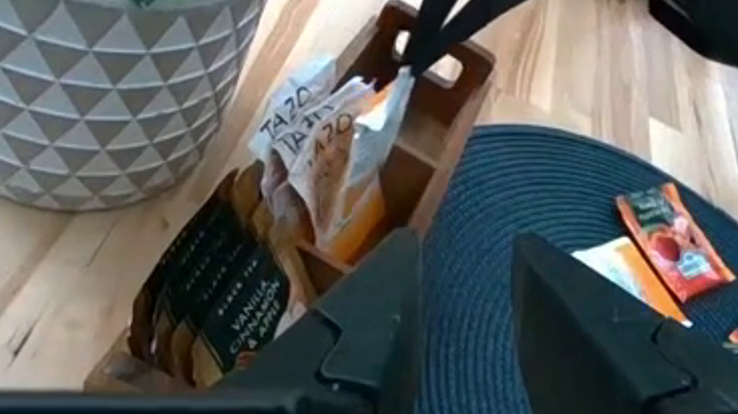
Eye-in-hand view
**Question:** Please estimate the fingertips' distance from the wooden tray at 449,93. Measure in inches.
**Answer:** 10.9 inches.

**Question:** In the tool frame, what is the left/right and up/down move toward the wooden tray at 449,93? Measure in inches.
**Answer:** Right: 0.2 inches; down: 1.7 inches.

